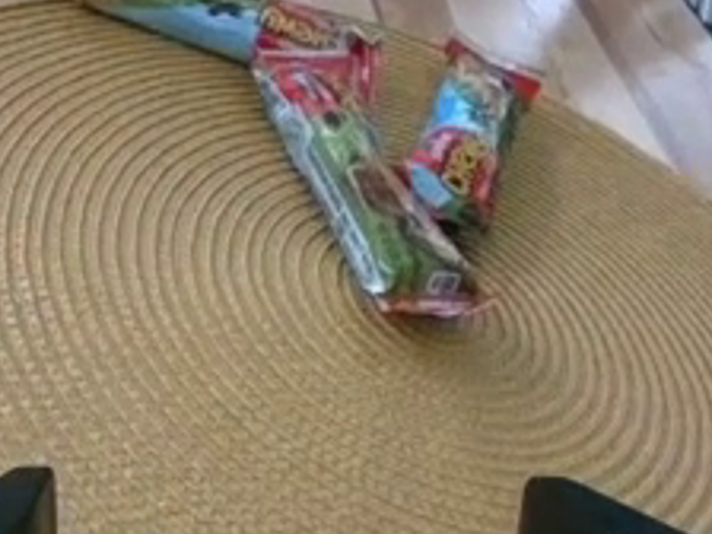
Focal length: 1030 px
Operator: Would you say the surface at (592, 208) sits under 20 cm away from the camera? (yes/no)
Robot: no
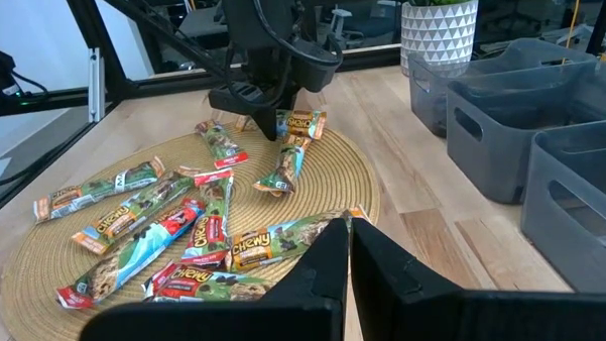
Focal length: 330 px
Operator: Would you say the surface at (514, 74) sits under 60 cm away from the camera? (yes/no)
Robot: yes
